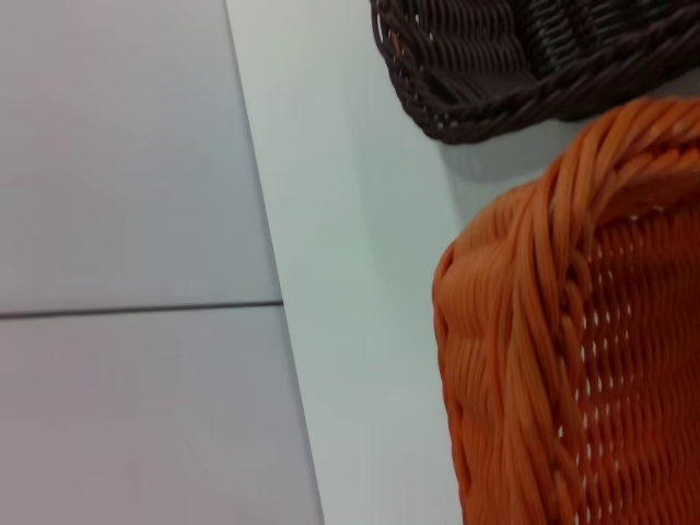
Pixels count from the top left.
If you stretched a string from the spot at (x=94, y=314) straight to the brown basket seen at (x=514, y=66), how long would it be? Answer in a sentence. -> The spot at (x=94, y=314) and the brown basket seen at (x=514, y=66) are 30.8 cm apart.
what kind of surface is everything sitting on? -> it's a smooth, plain white surface.
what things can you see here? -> there's an orange woven basket and a dark brown woven basket.
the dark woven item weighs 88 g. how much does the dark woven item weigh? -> it weighs 88 g.
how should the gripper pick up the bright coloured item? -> grip it gently by the rim
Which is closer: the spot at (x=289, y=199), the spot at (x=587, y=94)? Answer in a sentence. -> Of the spot at (x=289, y=199) and the spot at (x=587, y=94), the one in front from the camera's view is the spot at (x=587, y=94).
